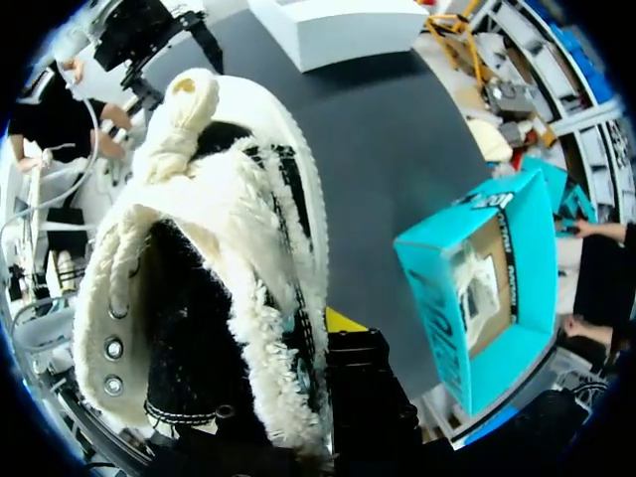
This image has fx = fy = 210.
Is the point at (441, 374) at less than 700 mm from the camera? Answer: yes
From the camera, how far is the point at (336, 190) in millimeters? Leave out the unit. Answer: 343
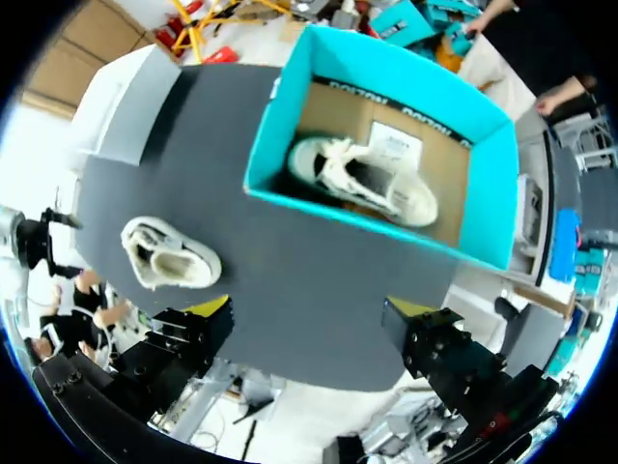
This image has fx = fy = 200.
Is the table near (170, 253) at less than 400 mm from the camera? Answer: yes
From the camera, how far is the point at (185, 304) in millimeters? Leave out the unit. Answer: 372
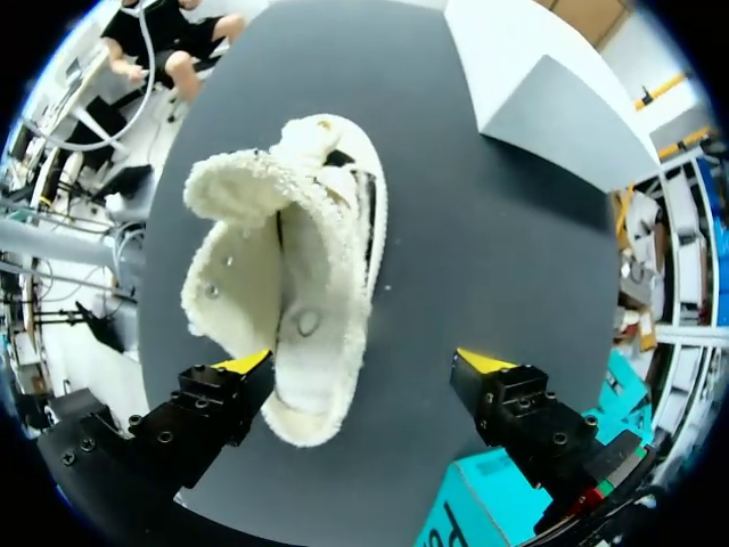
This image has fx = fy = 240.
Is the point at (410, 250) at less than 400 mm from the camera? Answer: yes
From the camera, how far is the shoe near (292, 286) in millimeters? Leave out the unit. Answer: 191
